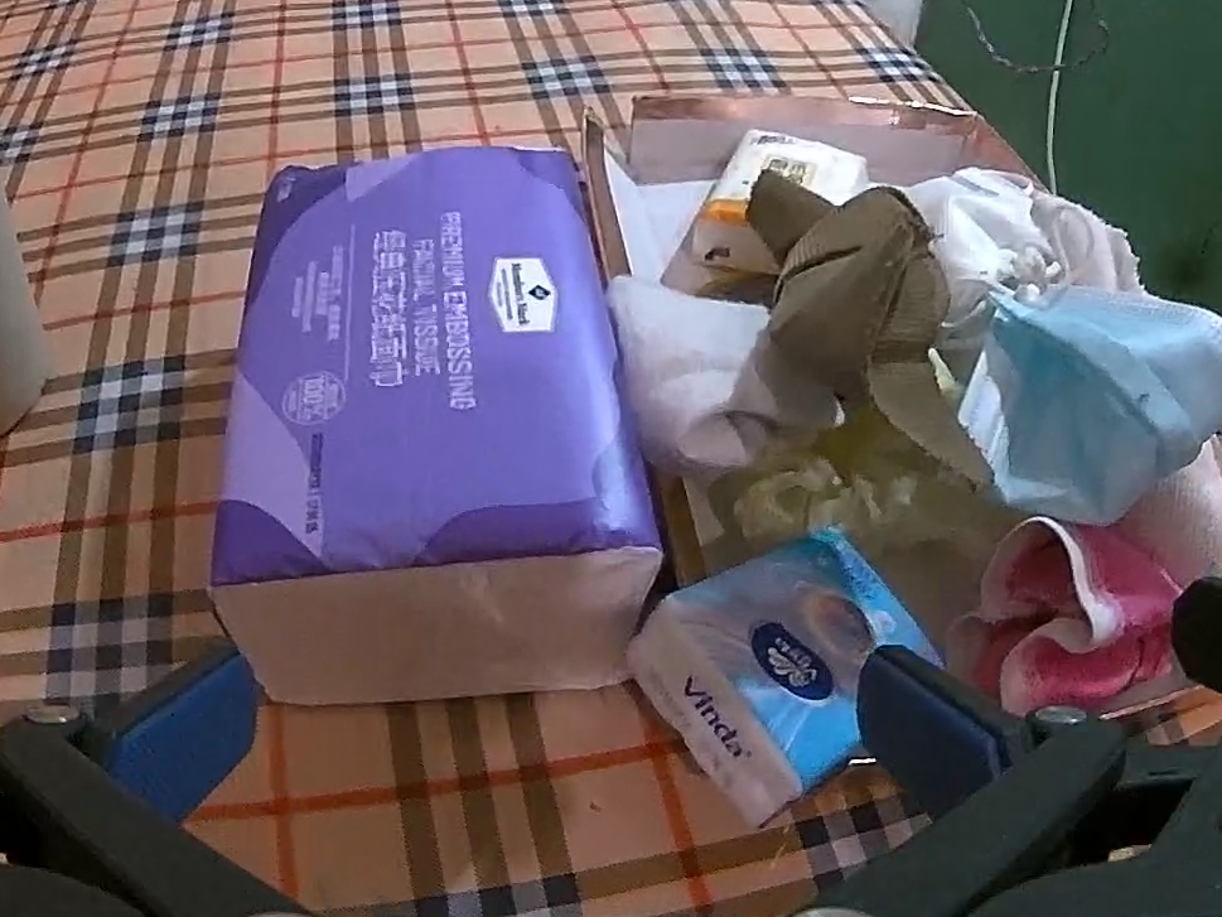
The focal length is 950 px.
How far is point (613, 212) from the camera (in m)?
0.35
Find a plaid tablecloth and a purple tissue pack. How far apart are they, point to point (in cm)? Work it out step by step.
Plaid tablecloth: at (212, 86), depth ~ 43.4 cm
Purple tissue pack: at (426, 389), depth ~ 20.8 cm
Offset across the image ~ 22.7 cm
Depth offset = 43.4 - 20.8 = 22.6 cm
Distance = sqrt(offset across the image**2 + depth offset**2) = sqrt(22.7**2 + 22.6**2) = 32.0 cm
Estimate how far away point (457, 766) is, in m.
0.23
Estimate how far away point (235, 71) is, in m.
0.45
